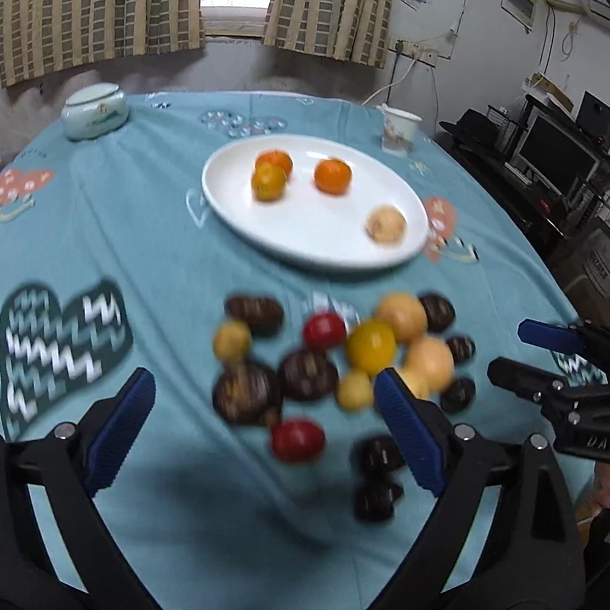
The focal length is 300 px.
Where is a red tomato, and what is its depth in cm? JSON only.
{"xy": [324, 331], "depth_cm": 20.3}
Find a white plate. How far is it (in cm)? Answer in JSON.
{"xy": [310, 226], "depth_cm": 30.2}
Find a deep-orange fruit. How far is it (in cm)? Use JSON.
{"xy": [332, 173], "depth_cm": 32.2}
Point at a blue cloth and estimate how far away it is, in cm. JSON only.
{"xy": [216, 525], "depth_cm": 13.1}
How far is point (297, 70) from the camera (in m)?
0.94
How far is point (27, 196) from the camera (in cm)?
30.3
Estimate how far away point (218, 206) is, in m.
0.26
